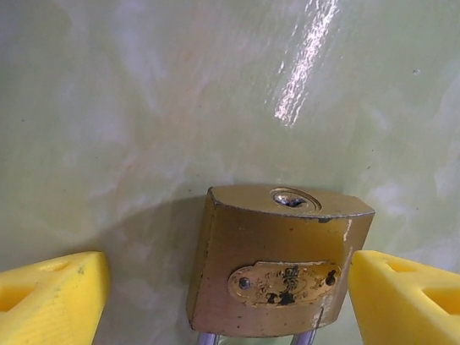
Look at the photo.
Prompt: Hey, the gripper's getting a bit close to the brass padlock seen at (276, 247) — which way should it scoot sideways to line up?
Response: right

Prompt: gripper left or right of the small riveted plate seen at (265, 283)?
Response: left

